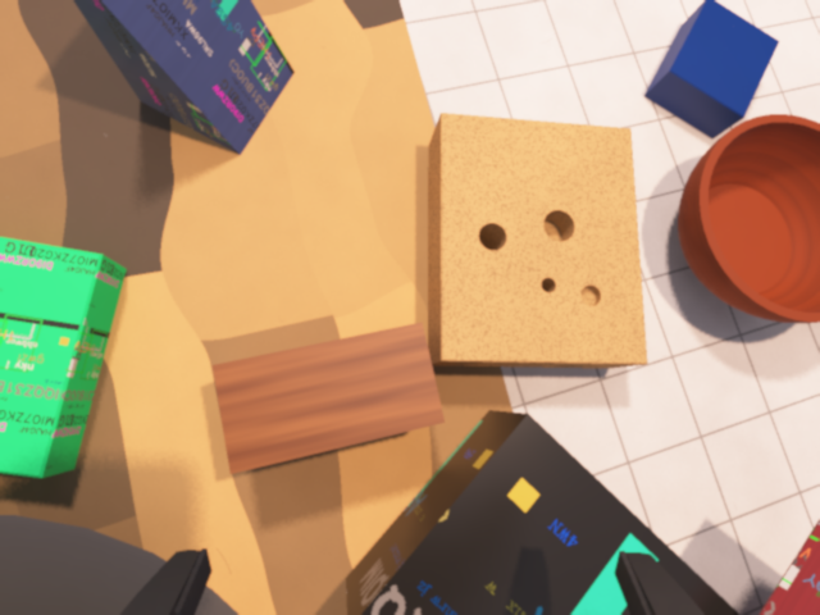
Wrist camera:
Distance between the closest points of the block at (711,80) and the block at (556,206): 4.3 cm
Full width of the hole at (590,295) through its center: 0.8 cm
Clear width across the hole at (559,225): 1.3 cm
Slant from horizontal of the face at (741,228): 0°
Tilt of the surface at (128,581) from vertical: 69°
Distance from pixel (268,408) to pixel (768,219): 23.9 cm
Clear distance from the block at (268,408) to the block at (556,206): 0.6 cm
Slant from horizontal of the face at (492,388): 0°
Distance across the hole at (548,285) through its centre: 0.6 cm
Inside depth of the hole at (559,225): 1.2 cm
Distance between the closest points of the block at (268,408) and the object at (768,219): 11.8 cm
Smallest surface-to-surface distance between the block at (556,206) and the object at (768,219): 2.2 cm
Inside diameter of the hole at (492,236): 1.1 cm
